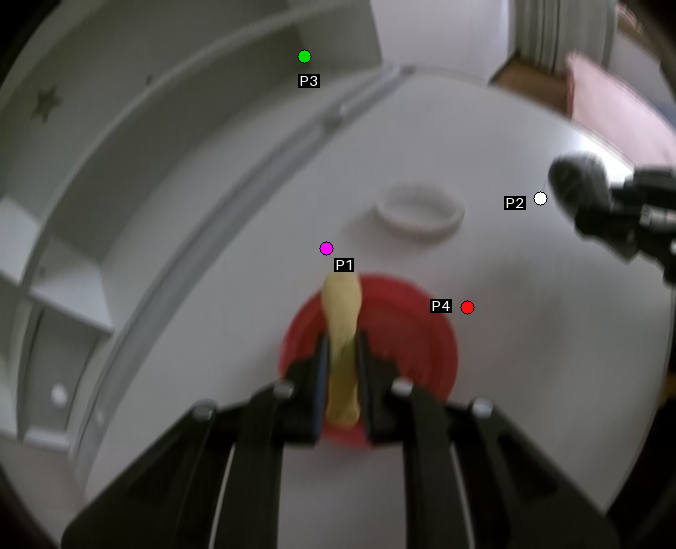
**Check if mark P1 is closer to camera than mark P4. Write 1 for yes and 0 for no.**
0

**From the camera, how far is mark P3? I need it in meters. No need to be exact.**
0.33 metres

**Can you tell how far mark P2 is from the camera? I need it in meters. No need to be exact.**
0.15 metres

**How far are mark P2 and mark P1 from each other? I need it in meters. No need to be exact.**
0.17 metres

